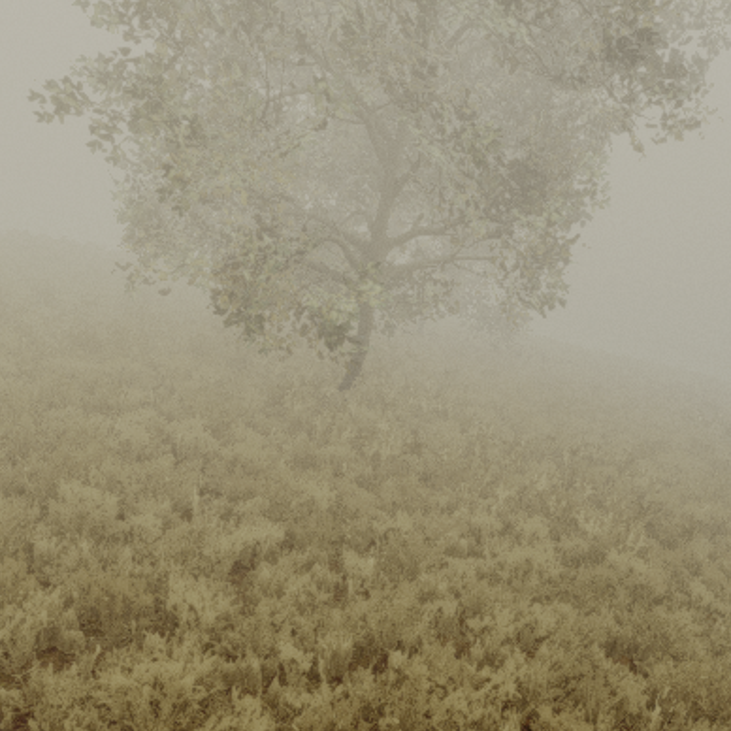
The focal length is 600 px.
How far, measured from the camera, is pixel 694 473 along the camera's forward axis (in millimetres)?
12663

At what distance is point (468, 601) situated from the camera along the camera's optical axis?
6.17m

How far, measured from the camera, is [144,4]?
30.8ft

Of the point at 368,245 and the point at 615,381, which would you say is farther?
the point at 615,381

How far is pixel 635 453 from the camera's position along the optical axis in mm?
13422

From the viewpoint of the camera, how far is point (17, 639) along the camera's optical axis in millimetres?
4683

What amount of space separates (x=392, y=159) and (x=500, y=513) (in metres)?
8.37

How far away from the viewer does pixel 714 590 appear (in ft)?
24.1

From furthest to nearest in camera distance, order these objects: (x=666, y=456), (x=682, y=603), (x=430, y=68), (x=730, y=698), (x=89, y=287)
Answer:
(x=89, y=287), (x=666, y=456), (x=430, y=68), (x=682, y=603), (x=730, y=698)

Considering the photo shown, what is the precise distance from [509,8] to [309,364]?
8.64 metres

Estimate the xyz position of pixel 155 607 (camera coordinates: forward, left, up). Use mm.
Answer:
(5737, 1880, -2256)

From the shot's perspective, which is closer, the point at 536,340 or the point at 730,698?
the point at 730,698

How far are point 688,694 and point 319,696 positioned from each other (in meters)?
3.45

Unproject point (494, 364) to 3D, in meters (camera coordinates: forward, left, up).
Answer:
(23.18, -5.18, -0.04)

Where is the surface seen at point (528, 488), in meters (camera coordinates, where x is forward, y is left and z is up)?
(9.59, -2.74, -2.08)

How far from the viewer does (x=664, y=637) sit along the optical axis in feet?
20.4

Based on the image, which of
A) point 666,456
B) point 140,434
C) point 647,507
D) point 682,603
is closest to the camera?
point 682,603

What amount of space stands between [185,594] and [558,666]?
3.43m

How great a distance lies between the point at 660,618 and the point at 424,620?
2.70 metres

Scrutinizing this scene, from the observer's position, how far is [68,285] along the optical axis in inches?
767

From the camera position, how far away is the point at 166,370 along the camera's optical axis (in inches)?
501

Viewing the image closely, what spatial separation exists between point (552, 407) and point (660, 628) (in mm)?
11089

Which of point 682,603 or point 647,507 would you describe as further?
point 647,507
